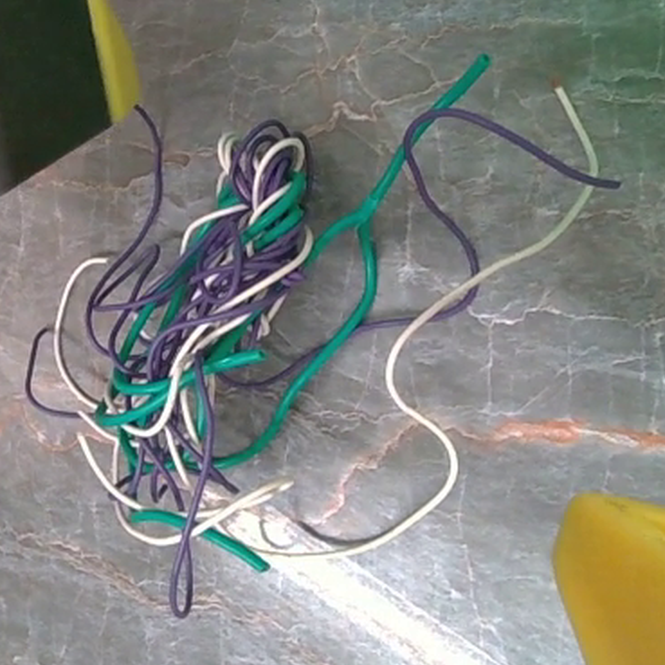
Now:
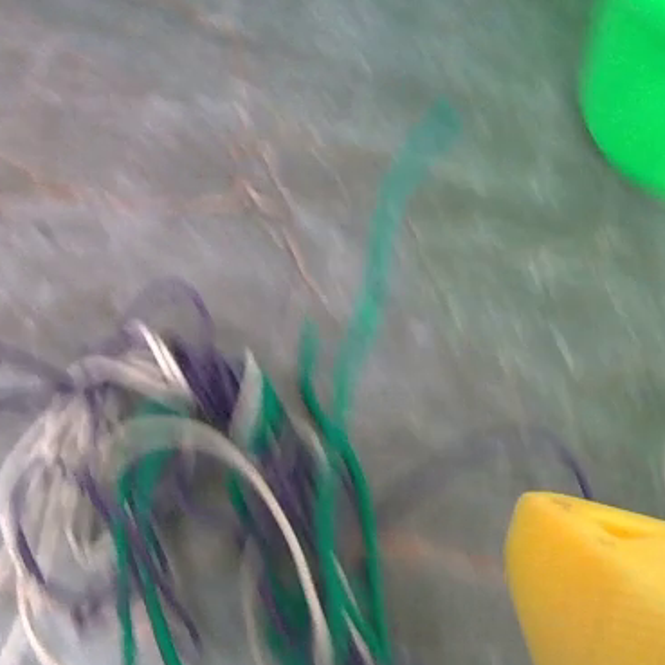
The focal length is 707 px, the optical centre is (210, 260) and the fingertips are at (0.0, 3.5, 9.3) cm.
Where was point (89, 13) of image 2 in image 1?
out of view
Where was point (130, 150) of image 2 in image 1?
[230, 103]
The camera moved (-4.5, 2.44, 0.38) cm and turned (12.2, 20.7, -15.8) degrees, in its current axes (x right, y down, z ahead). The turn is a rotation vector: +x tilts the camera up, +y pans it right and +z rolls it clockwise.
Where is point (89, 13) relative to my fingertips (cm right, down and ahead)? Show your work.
Same point in image 1: out of view, so can't triangulate
Depth by eye ~ 24.8 cm
Right of the camera = (x - centre x) * depth / focal length = (89 - 210) * 24.8 / 707 = -4.2 cm
Down from the camera = (y - centre y) * depth / focal length = (13 - 260) * 24.8 / 707 = -8.7 cm
From the fingertips = (right, down, depth) - fingertips = (-4.2, -8.7, 24.8) - (0.0, 3.5, 9.3) = (-4.2, -12.2, 15.5) cm
Between the fingers? no
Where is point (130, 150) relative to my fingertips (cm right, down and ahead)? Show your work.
Same point in image 1: (230, 103)
Lens distortion: small
With the camera's turn undone = (230, 103) rotated by (-12.2, -20.7, 15.8) degrees = (-6, 228)
Disparity in x = -6 - 130 = -136 px
Pixels from centre = -6 - 210 = -216 px
Depth = (focal length * move right - pixels from centre * move ahead) / disparity = (707 * (-4.5) - (-216) * 0.38) / (-136) = (-3181.5 - (-82.08)) / (-136) = -3099.42 / (-136) = 22.8 cm
Right of the camera = (x - centre x) * depth / focal length = (130 - 210) * 22.8 / 707 = -2.6 cm
Down from the camera = (y - centre y) * depth / focal length = (150 - 260) * 22.8 / 707 = -3.5 cm
From the fingertips = (right, down, depth) - fingertips = (-2.6, -3.5, 22.8) - (0.0, 3.5, 9.3) = (-2.6, -7.0, 13.5) cm
Between the fingers? no
